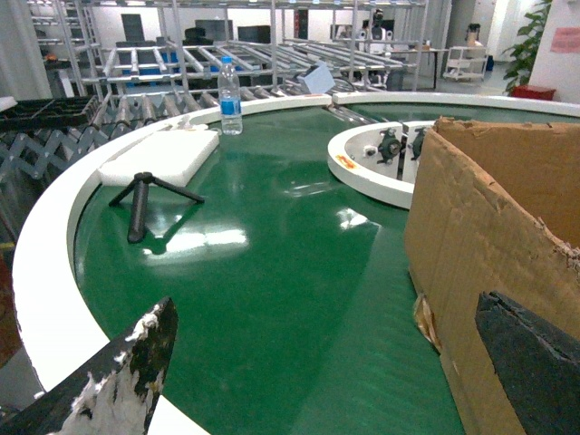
Is the green conveyor belt located at <271, 273> beyond where the jaws end up after a 10 centimetres advance along their pointing direction?
[A] No
[B] Yes
B
Left or right of the gripper: the green conveyor belt located at <271, 273>?
[A] left
[B] right
A
